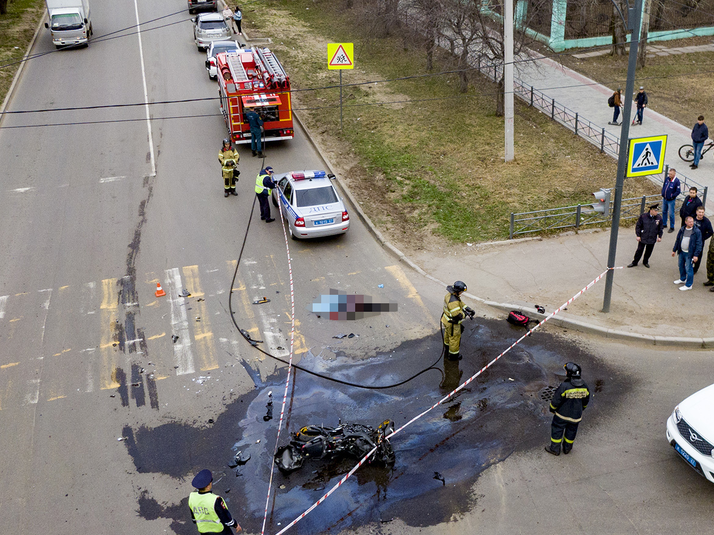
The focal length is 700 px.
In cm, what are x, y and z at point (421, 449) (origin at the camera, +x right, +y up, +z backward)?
(97, -274, -1044)

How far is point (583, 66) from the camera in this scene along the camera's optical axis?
99.8ft

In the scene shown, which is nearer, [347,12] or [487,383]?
[487,383]

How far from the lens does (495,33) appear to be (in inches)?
987

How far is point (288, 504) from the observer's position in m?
9.63

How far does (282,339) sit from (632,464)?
686cm

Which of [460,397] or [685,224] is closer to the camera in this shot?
[460,397]

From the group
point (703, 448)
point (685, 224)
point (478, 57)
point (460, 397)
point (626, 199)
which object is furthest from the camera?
point (478, 57)

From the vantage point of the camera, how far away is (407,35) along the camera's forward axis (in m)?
32.9

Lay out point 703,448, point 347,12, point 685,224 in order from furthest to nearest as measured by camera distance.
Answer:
point 347,12
point 685,224
point 703,448

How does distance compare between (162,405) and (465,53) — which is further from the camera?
(465,53)

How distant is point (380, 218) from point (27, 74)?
21.2 meters

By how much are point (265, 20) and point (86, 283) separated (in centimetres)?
2708

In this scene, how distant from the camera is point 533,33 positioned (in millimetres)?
32650

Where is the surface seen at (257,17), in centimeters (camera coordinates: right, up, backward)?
(-539, 1375, -3994)

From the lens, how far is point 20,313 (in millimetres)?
15262

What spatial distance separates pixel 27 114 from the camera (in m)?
27.2

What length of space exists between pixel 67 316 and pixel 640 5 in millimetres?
12389

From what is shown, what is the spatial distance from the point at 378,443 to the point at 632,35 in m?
8.07

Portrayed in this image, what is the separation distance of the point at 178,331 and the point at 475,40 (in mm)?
16943

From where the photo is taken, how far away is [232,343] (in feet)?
44.8

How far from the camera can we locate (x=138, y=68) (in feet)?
106

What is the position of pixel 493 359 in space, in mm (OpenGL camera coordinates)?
(2496, -1674, -12510)
